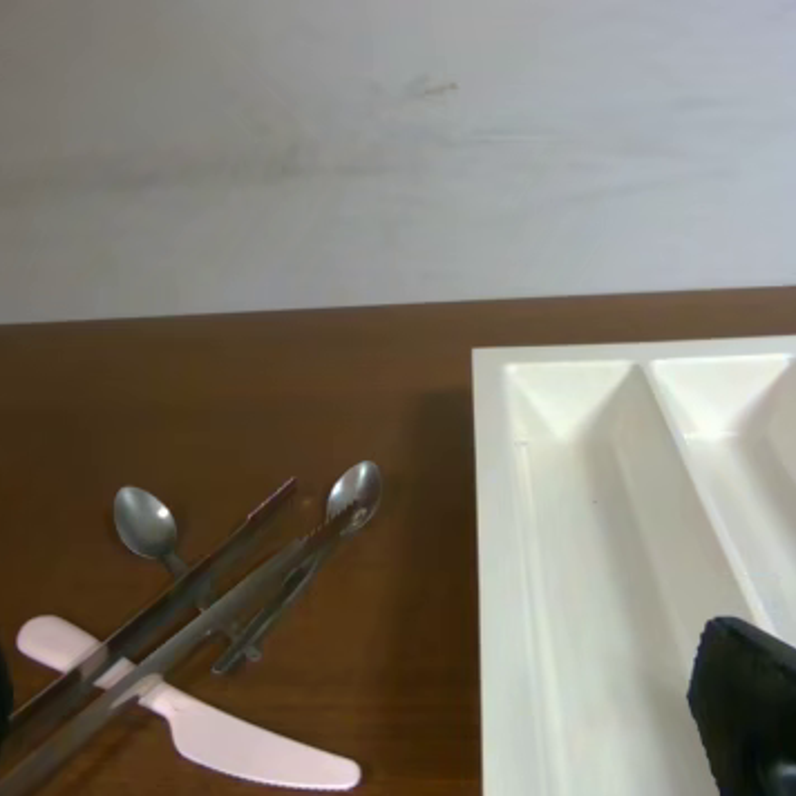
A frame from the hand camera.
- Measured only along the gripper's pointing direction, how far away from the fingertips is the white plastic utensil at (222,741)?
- Roughly 11.8 cm
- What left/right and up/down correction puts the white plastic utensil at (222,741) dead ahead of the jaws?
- 5.0 cm left, then 16.2 cm down
